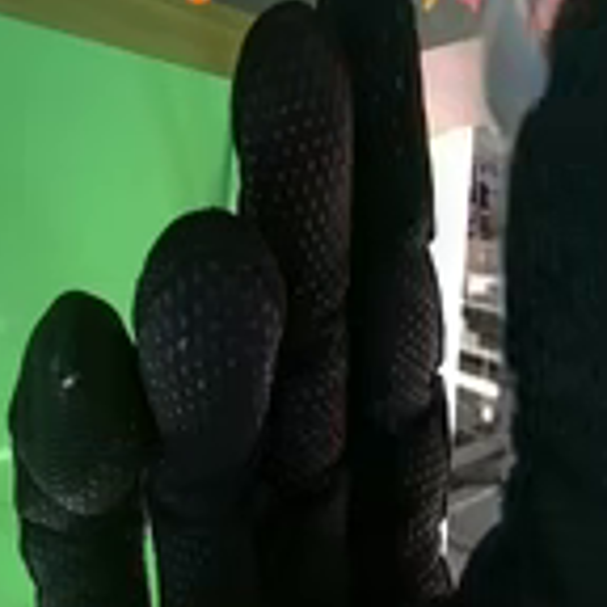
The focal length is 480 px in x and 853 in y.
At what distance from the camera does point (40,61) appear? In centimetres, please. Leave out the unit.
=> 98.7
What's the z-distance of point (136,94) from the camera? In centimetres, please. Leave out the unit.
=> 110.5
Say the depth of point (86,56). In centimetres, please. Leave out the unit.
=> 103.5
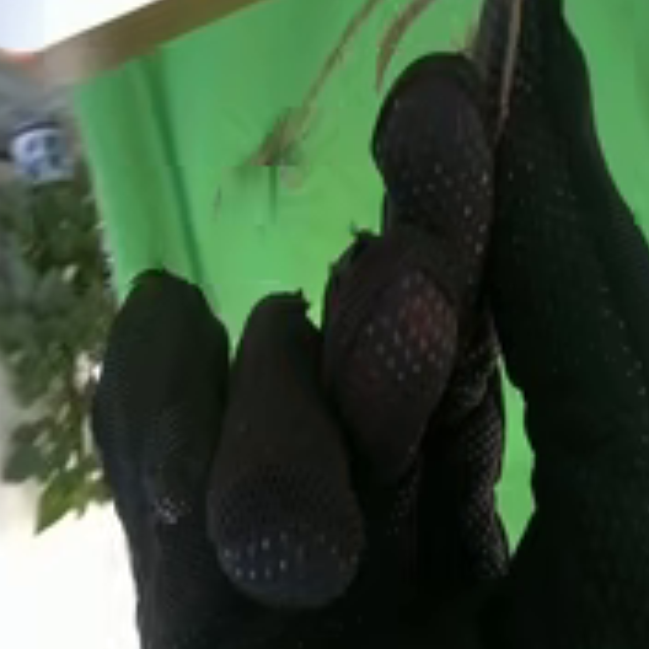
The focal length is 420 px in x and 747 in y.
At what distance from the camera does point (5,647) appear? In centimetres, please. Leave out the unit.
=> 256.2
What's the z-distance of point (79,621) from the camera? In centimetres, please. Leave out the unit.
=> 302.6
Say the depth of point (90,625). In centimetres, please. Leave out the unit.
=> 311.7
